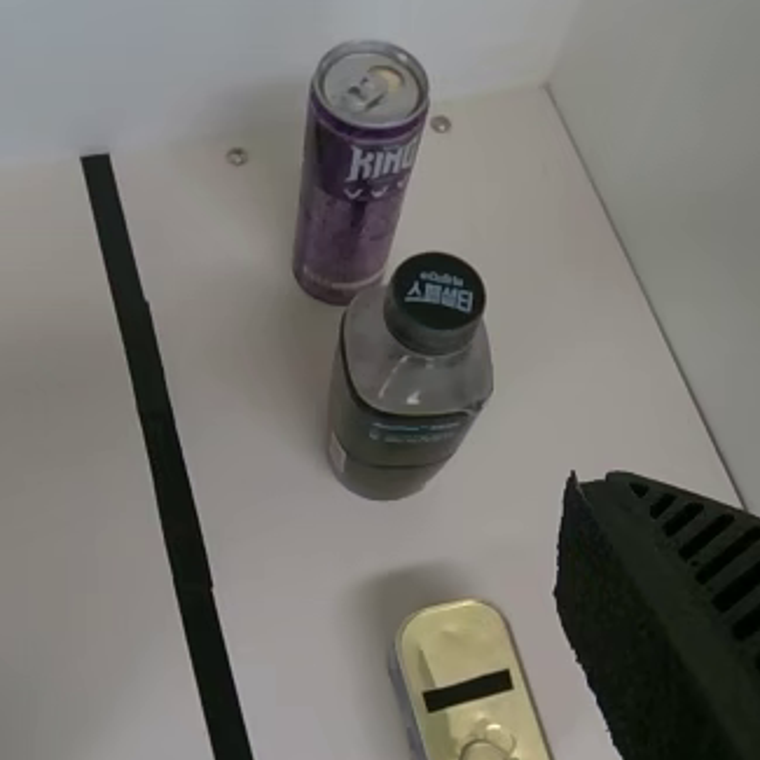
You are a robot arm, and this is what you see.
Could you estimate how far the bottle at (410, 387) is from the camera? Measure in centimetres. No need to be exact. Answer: Approximately 39 centimetres.
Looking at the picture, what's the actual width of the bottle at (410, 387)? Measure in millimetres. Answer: It's about 70 millimetres across.
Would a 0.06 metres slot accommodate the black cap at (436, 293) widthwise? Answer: Yes.
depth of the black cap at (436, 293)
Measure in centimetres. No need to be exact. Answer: Somewhere near 37 centimetres.
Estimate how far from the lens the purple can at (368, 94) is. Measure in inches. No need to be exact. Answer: About 17 inches from the camera.
